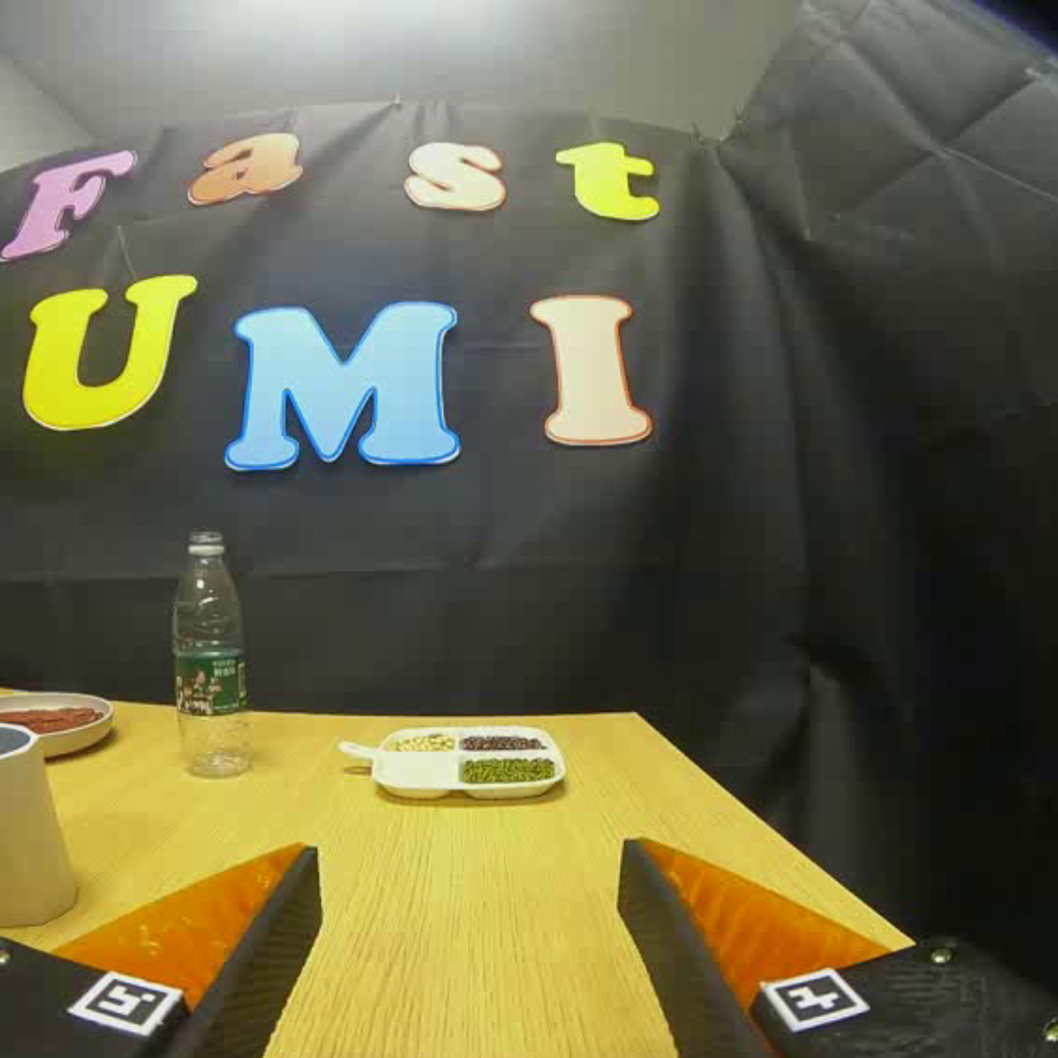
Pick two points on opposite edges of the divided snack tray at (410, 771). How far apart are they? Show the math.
True size ~ 16.1 cm
Edge pixels: (369, 762), (564, 762)
Apparent size = 564 - 369 = 195 px
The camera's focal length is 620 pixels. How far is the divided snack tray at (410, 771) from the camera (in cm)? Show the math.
Distance from the camera = focal length * true size / apparent size = 620 * 16.1 / 195 = 51.2 cm
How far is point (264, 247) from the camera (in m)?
0.83
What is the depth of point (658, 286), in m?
0.84
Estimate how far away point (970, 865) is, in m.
0.51
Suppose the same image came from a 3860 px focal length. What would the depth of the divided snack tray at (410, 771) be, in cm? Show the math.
Distance from the camera = focal length * true size / apparent size = 3860 * 16.1 / 195 = 318.7 cm
